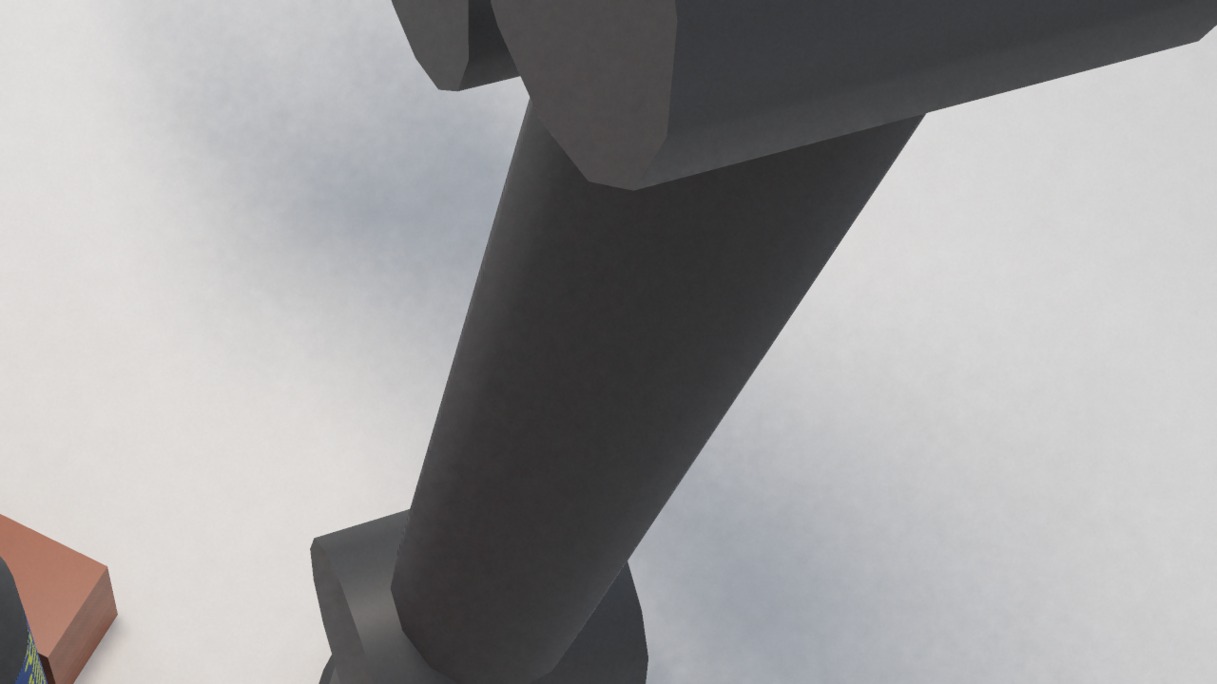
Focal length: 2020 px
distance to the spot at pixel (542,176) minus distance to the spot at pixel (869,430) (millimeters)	-502
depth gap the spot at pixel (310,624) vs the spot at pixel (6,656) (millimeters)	161
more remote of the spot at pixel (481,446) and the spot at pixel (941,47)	spot at pixel (481,446)
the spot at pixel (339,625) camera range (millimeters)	623
